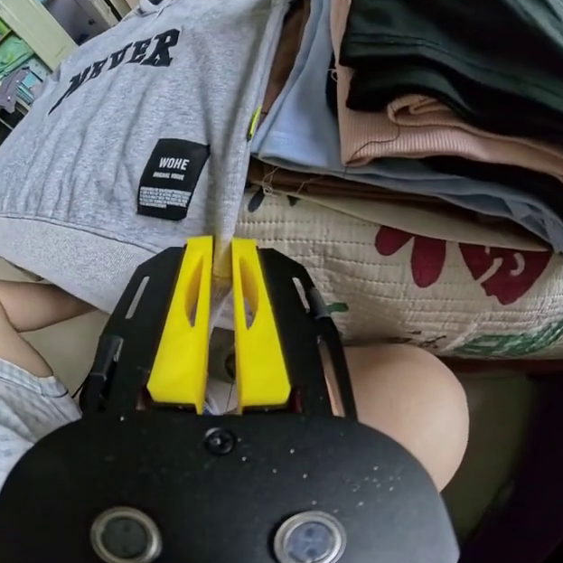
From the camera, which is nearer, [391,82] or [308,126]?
[391,82]

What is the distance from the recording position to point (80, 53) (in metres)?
0.361

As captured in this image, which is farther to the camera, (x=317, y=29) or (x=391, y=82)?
(x=317, y=29)

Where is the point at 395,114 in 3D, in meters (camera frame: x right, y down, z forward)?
(0.081, -0.104, 0.142)

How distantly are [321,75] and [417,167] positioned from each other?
11.8 cm

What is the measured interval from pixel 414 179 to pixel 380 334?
0.173 m

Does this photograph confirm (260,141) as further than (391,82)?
Yes

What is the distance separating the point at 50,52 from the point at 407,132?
3123 mm

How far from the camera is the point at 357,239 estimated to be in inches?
9.13

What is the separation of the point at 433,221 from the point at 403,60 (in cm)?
12.7

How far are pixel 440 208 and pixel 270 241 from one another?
6.18 inches

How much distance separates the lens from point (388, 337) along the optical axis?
28.0 cm

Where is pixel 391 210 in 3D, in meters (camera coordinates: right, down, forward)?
(0.097, -0.057, 0.210)

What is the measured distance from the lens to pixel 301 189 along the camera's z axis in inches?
8.77

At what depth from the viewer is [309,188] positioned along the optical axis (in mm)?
217

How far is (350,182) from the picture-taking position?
0.203 metres

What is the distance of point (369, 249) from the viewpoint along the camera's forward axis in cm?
23.2

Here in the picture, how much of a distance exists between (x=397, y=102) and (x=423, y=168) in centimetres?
5.0

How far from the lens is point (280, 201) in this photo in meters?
0.233

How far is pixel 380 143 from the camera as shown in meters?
0.153

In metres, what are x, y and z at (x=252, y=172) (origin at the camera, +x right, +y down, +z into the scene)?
(-0.023, -0.098, 0.218)
